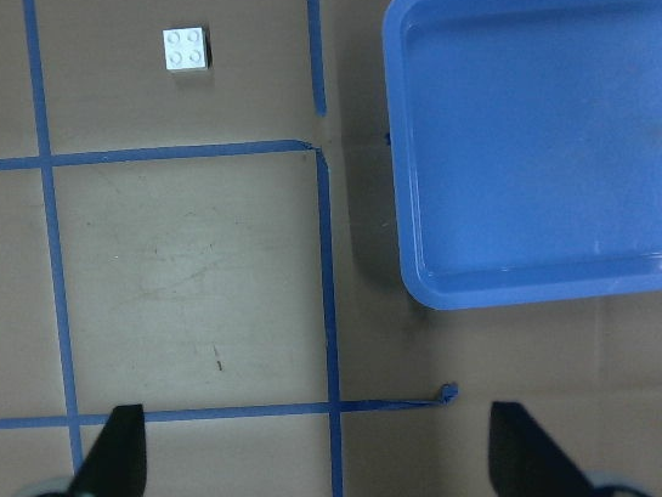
Question: Check: the tray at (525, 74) lies to the left of the end effector? Return a boolean.
Answer: False

Question: What is the lateral distance, with direction, from the gripper tips to the white block? Tell me briefly.
Answer: 3 in left, roughly.

Question: What distance along the pointing axis separates the jaws from the white block? Tell me briefly.
Answer: I'd say 13 in.

Question: Is the white block higher or lower than the gripper's aim point in the wrist camera, and by what distance? Tell me briefly.
Answer: Estimate: 6 in up.

